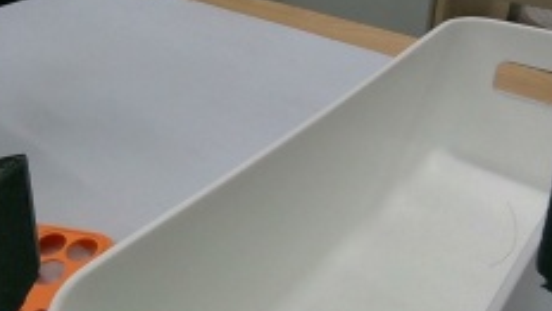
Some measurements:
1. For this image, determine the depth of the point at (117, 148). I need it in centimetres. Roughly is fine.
roughly 37 centimetres
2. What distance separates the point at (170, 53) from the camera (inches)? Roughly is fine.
roughly 20 inches
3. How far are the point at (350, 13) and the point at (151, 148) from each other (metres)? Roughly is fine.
roughly 1.42 metres
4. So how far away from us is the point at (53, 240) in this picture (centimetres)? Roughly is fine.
roughly 28 centimetres
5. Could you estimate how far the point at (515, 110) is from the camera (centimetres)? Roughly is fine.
roughly 30 centimetres
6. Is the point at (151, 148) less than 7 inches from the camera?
no
